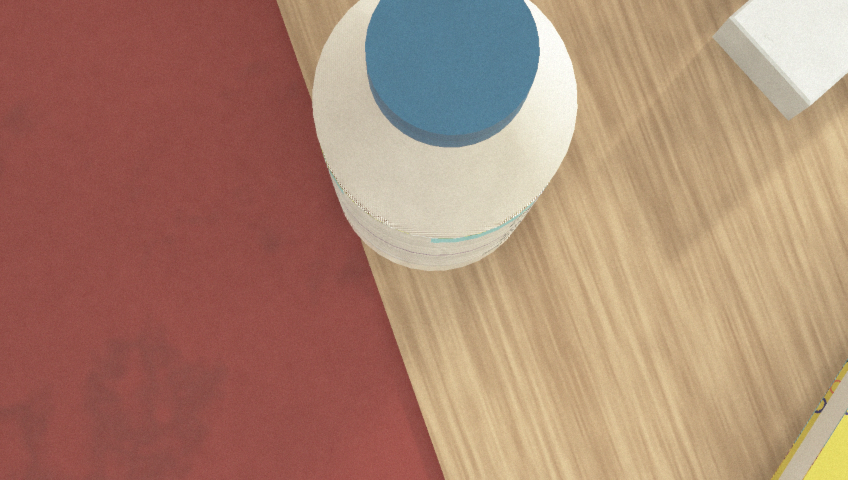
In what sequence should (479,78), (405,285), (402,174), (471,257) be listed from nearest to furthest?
(479,78) → (402,174) → (471,257) → (405,285)

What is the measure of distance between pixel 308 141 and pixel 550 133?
124mm

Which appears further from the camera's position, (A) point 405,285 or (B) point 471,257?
(A) point 405,285

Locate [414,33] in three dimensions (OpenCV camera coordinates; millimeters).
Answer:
(-2, -35, 244)

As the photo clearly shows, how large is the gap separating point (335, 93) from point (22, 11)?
0.151 m

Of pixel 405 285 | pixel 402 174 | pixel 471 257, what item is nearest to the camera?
pixel 402 174

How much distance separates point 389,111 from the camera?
0.246m

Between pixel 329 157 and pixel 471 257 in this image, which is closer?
pixel 329 157

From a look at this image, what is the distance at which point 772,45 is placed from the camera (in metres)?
0.368

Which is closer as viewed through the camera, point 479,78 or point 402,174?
point 479,78

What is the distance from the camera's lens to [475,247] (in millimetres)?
332

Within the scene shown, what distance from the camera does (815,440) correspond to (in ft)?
1.209

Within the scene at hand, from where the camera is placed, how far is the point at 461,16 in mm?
245

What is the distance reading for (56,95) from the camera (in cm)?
38.8

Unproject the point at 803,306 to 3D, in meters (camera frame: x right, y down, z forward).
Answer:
(0.102, 0.018, 0.383)

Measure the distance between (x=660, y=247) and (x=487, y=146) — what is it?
13.4cm

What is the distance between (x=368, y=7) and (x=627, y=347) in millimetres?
142

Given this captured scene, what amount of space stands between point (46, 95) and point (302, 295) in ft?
0.291

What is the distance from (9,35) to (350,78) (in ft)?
0.516

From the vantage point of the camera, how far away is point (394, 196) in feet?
0.911

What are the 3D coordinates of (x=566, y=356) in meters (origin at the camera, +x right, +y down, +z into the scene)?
(0.038, 0.031, 0.381)

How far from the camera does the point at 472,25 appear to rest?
24.5 centimetres

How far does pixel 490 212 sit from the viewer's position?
0.924ft
